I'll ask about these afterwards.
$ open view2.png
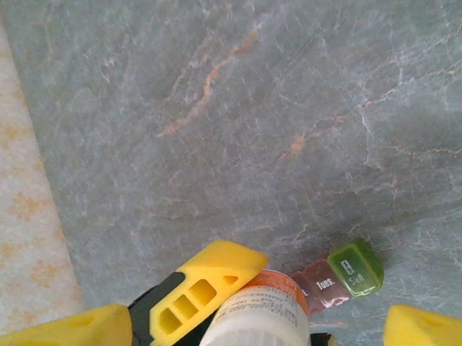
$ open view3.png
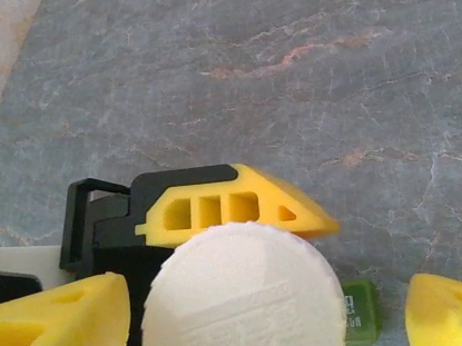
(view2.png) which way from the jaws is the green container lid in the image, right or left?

Right

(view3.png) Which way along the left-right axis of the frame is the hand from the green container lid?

Left

